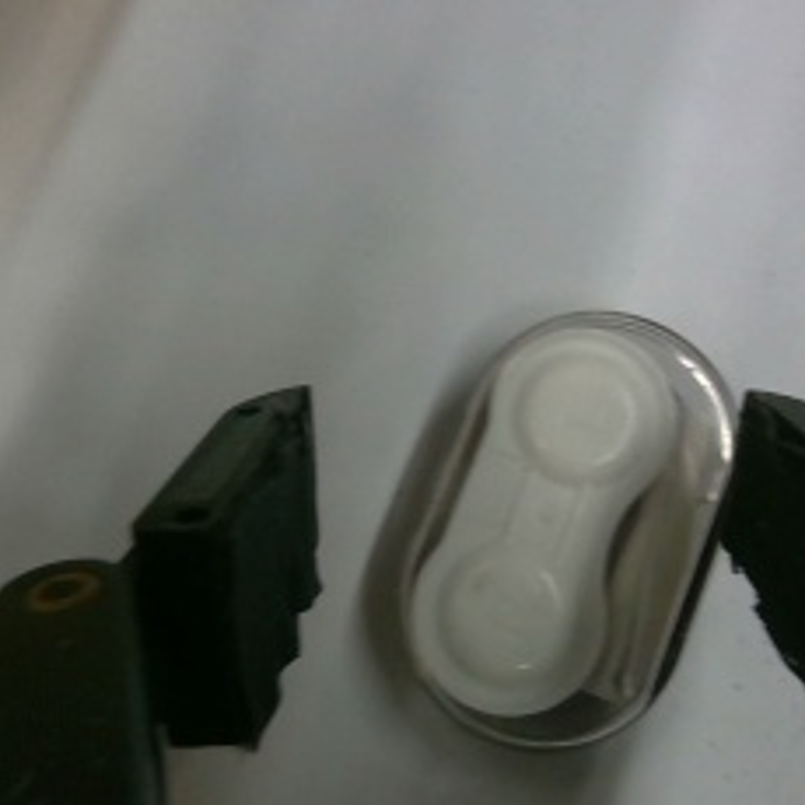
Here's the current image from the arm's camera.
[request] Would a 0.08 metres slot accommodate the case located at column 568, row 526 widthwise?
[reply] Yes.
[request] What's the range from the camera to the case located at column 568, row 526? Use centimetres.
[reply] 10.6 centimetres.
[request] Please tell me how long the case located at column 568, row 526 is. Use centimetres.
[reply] 6.4 centimetres.
